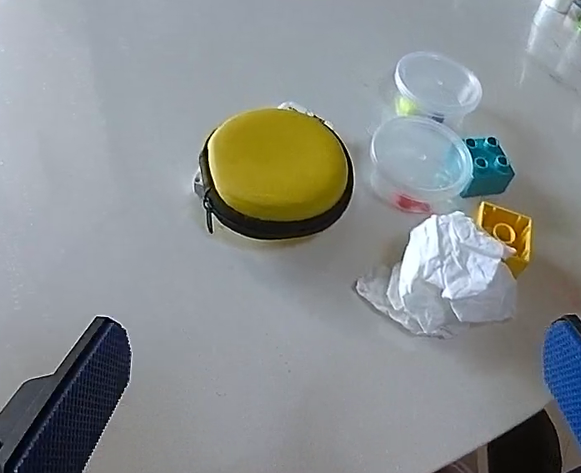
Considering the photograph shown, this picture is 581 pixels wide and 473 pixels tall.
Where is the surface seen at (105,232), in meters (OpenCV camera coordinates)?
(-0.099, -0.001, 0.263)

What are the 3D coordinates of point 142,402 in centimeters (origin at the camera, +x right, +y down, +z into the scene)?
(-6.8, 7.6, 21.8)

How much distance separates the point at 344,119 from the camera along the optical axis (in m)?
0.324

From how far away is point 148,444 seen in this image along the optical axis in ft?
0.684

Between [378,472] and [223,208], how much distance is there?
5.55 inches

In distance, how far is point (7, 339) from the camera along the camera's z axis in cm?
22.4

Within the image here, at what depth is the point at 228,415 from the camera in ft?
0.721

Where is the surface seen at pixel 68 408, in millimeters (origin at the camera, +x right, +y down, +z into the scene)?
(-42, 33, 86)

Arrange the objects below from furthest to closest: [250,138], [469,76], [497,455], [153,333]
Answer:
[497,455]
[469,76]
[250,138]
[153,333]

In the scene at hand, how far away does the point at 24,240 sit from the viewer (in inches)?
10.00

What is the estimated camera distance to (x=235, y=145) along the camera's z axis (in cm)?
25.3

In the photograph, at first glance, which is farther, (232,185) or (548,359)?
(232,185)

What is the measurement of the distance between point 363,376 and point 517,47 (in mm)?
328

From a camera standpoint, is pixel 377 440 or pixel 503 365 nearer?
pixel 377 440

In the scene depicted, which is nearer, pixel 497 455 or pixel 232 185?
pixel 232 185

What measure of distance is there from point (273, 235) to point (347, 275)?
1.85 inches

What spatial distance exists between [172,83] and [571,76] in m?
0.335

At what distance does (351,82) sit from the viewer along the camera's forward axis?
0.345 metres

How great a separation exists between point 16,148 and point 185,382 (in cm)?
18.2

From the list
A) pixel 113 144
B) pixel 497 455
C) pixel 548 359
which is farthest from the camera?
pixel 497 455

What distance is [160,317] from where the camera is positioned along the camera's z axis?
0.242 m

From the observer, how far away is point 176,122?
0.309 meters

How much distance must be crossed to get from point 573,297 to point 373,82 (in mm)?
199
